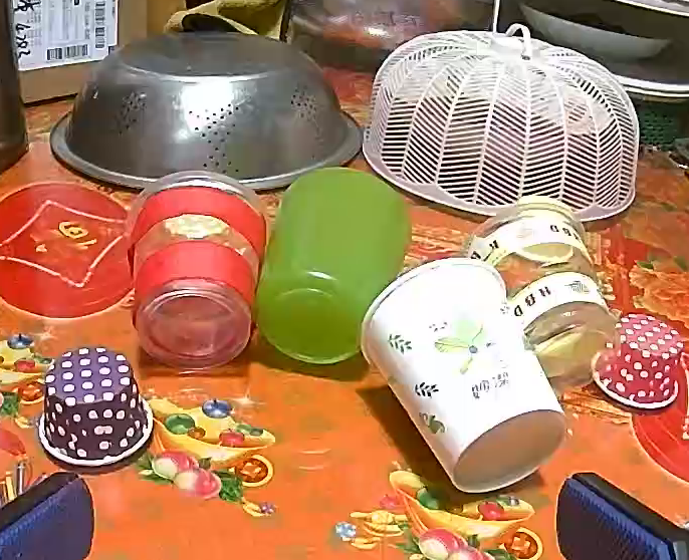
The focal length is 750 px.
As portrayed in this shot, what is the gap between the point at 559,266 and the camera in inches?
13.62

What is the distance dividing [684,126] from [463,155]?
32.8 cm

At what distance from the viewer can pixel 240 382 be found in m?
0.352

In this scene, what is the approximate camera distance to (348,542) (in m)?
0.278

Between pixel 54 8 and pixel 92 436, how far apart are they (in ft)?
1.583

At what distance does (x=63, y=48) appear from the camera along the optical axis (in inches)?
25.22

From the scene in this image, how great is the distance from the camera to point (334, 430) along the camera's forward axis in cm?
33.0

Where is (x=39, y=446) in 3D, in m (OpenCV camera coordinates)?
(-0.132, 0.072, 0.301)

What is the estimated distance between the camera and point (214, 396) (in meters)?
0.342

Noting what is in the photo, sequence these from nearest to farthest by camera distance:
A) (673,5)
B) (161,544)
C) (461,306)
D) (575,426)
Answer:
(161,544)
(461,306)
(575,426)
(673,5)

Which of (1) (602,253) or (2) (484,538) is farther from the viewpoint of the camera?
(1) (602,253)

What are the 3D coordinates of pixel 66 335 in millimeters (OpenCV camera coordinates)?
(-143, 28, 368)

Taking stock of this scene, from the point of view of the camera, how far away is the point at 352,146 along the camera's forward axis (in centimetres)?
60.0

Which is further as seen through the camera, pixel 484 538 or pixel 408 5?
pixel 408 5

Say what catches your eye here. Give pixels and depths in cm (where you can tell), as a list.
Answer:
- white mesh food cover (500, 125)
- red-banded clear cup (196, 268)
- steel colander (209, 115): 52.3 cm
- green cup (331, 266): 34.1 cm
- printed band (550, 286)
- white paper cup (465, 371): 28.3 cm

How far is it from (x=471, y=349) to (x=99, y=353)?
0.155 metres

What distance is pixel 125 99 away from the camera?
528mm

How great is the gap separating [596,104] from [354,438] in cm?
32.6
